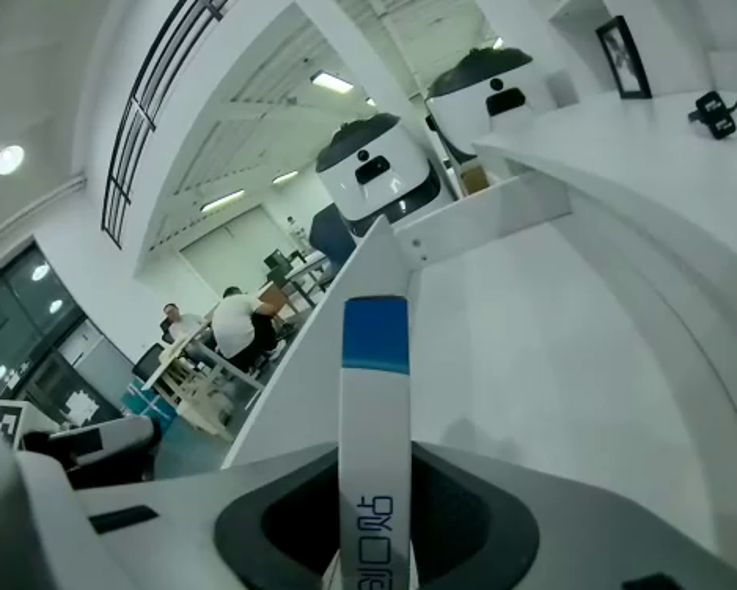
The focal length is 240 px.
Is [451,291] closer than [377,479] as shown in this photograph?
No

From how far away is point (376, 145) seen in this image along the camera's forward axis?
98.9cm

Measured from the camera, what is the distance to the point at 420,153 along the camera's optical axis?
105.6 centimetres

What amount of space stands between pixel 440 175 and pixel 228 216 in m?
5.181

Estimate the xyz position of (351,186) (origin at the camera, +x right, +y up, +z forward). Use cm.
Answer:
(-8.4, 51.6, 109.5)

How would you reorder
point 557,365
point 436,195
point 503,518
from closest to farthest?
point 503,518 → point 557,365 → point 436,195

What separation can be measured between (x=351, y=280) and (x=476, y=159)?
2.600ft

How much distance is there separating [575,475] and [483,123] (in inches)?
44.21

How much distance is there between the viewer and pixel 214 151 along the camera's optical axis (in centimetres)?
293.4

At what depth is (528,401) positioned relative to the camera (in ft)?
0.464

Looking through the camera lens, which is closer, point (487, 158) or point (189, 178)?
point (487, 158)

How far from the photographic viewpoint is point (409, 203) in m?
1.098

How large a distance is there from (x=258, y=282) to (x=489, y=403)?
5720mm

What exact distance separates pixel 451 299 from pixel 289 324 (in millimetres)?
2506

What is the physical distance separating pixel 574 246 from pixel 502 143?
7.62 inches

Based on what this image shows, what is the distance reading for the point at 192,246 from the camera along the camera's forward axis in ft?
14.646

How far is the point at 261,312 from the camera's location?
222.8cm

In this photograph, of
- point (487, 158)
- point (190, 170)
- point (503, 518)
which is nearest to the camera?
point (503, 518)

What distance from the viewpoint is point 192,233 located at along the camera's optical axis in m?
4.507

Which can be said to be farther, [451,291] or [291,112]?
[291,112]

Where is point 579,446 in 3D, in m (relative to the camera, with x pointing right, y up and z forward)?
(0.130, -0.090, 0.098)

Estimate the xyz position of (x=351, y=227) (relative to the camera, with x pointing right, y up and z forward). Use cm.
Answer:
(-9.2, 35.8, 124.9)

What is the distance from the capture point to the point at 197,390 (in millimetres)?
1485
